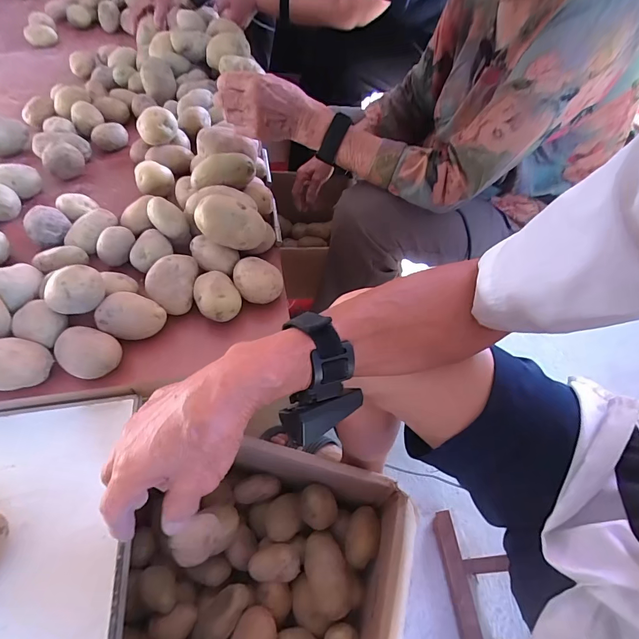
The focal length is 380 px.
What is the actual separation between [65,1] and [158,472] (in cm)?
134.6

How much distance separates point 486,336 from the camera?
341 mm

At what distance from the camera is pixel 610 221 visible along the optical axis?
0.720ft

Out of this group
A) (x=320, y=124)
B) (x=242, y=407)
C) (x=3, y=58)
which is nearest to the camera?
(x=242, y=407)

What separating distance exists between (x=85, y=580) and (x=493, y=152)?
0.64 metres

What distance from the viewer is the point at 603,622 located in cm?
32.9

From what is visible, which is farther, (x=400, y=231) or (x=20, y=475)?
(x=400, y=231)

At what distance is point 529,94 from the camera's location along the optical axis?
1.483 feet

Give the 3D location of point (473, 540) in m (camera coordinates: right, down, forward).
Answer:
(0.283, 0.406, 0.700)

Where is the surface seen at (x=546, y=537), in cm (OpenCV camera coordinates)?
(21.1, 20.2, 35.4)

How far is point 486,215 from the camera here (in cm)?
66.0

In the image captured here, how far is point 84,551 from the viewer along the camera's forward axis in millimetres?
349

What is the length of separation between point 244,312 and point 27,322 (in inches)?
9.40

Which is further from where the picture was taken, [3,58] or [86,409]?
[3,58]

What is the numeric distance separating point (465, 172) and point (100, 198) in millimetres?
575

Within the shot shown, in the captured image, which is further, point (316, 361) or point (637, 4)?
point (637, 4)

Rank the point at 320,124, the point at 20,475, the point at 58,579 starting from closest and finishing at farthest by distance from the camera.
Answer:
the point at 58,579 < the point at 20,475 < the point at 320,124

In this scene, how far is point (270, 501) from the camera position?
2.082 feet

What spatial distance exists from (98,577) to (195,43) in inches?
35.52

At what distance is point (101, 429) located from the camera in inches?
16.19

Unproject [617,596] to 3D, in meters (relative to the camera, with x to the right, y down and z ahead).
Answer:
(0.236, 0.220, 0.302)

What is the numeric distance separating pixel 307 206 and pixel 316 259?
148 mm

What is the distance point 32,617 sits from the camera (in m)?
0.32
